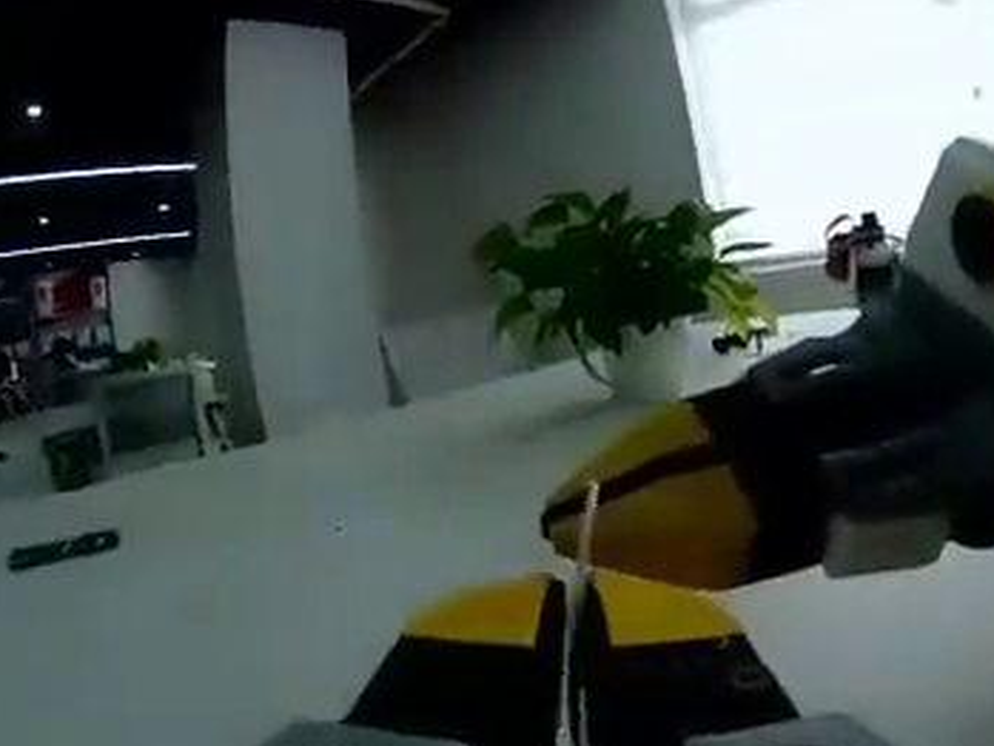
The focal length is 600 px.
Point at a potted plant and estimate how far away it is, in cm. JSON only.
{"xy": [602, 277], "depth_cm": 87.0}
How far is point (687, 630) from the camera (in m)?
0.086
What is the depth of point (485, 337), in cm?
171.6
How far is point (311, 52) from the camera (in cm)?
289.8
